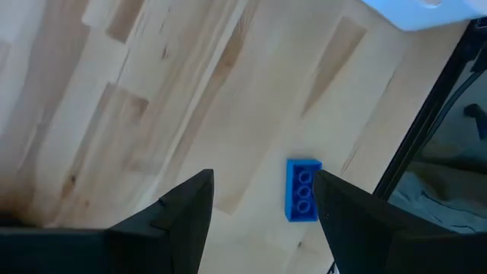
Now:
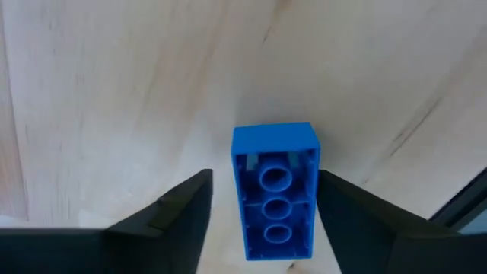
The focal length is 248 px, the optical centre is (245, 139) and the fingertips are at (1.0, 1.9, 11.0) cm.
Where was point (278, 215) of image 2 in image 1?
[304, 195]
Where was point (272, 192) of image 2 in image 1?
[303, 183]
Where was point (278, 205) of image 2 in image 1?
[304, 190]
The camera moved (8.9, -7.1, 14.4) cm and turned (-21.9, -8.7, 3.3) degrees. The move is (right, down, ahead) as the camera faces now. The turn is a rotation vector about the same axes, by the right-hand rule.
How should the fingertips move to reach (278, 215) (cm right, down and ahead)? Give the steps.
Match in image 1: (304, 195)
Lens distortion: small
Corrected for the turn = (304, 195) rotated by (21.9, 8.7, -3.3) degrees = (346, 94)
Disparity in y = 94 − 215 = -121 px
Pixels from centre = 94 − 139 = -45 px
Depth = (focal length × move down − pixels from centre × move ahead) / disparity = (248 × (-7.1) − (-45) × 14.4) / (-121) = (-1760.8 − (-648)) / (-121) = -1112.8 / (-121) = 9.2 cm
Right of the camera = (x − centre x) × depth / focal length = (278 − 245) × 9.2 / 248 = 1.2 cm
Down from the camera = (y − centre y) × depth / focal length = (215 − 139) × 9.2 / 248 = 2.8 cm
From the fingertips = (right, down, depth) − fingertips = (1.2, 2.8, 9.2) − (1.0, 1.9, 11.0) = (0.2, 0.9, -1.8) cm
Between the fingers? yes
